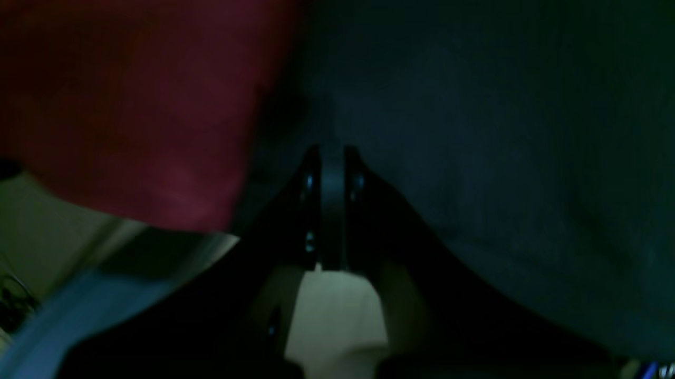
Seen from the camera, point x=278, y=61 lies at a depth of 134 mm.
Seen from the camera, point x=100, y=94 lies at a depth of 141 mm.
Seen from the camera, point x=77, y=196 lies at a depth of 158 mm.
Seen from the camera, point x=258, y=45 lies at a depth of 127 mm.
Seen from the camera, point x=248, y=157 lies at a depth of 155 mm.
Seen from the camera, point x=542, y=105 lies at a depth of 144 mm.
